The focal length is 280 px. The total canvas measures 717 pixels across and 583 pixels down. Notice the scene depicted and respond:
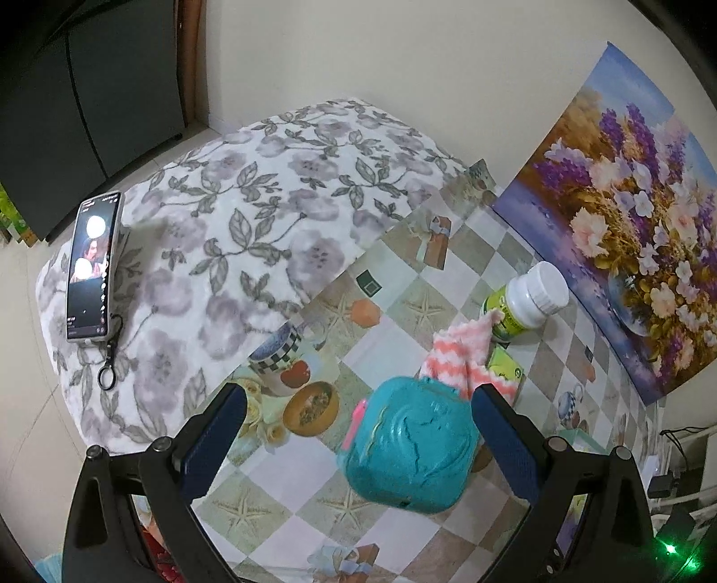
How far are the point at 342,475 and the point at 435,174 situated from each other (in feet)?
1.44

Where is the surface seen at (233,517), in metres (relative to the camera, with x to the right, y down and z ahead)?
(-0.105, 0.178, 0.166)

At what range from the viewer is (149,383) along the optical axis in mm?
195

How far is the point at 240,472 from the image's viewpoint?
18.3 centimetres

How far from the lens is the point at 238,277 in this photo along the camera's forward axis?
258mm

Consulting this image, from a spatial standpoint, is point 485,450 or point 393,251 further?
point 393,251

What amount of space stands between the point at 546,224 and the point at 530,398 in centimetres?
27.5

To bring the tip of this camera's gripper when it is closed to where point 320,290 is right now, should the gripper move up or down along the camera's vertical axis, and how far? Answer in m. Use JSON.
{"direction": "up", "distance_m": 0.052}

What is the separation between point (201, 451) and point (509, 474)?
0.335 feet

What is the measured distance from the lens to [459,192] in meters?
0.38

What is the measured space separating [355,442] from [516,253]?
370 millimetres

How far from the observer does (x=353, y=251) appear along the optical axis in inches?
11.83

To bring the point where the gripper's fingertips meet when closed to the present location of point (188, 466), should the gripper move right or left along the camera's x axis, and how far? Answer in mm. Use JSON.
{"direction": "left", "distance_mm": 49}

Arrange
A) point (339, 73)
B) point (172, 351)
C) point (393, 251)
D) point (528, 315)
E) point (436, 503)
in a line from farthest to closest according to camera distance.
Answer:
1. point (339, 73)
2. point (393, 251)
3. point (528, 315)
4. point (172, 351)
5. point (436, 503)

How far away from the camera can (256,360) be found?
222 mm

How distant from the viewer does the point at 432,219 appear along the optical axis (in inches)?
13.63

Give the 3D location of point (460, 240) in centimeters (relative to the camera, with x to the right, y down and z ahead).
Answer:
(14.1, -9.2, 34.8)

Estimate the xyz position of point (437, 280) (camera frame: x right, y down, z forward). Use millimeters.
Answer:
(93, -31, 309)

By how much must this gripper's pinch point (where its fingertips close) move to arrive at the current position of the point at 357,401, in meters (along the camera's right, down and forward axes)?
(0.000, 0.048, 0.105)

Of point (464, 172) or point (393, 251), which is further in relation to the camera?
point (464, 172)

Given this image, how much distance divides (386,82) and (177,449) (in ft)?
2.16

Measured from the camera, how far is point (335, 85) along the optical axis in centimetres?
50.9

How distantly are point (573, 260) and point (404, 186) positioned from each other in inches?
12.15

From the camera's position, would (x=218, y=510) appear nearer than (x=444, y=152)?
Yes

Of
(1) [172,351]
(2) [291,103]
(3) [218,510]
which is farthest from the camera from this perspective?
(2) [291,103]

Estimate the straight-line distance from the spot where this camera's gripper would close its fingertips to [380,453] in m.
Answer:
0.05

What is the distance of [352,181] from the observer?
351mm
